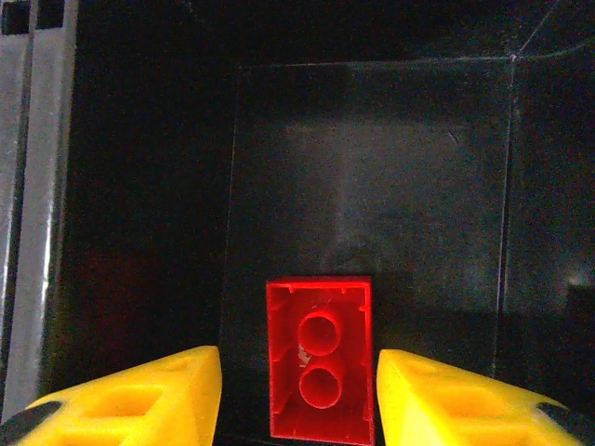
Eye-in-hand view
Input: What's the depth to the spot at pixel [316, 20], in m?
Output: About 0.108 m.
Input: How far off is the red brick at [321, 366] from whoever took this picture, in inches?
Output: About 4.3 in.
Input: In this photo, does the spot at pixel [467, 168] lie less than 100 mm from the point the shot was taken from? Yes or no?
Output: No.
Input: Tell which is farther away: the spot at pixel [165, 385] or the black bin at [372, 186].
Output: The black bin at [372, 186].
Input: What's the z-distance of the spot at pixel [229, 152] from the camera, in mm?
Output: About 137 mm.
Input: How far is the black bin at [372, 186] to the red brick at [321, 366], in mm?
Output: About 62 mm.
